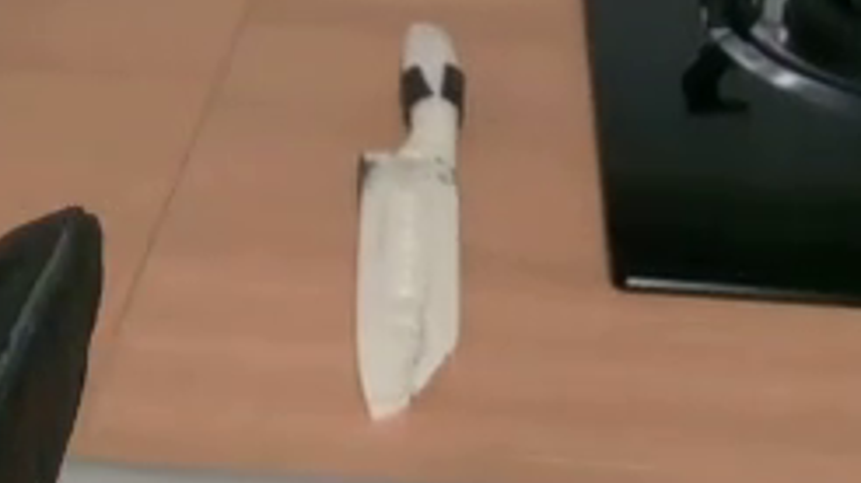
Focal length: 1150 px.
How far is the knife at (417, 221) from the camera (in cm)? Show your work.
True span ~ 4.0 cm
Opposite edges: (362, 220), (457, 223)
Span in pixels = sqrt((457 - 362)**2 + (223 - 220)**2) = 95 px
Depth = focal length * true span / span in pixels = 1150 * 4.0 / 95 = 48.4 cm
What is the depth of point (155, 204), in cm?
50.6
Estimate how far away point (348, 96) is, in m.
0.587
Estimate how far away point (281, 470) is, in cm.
41.4
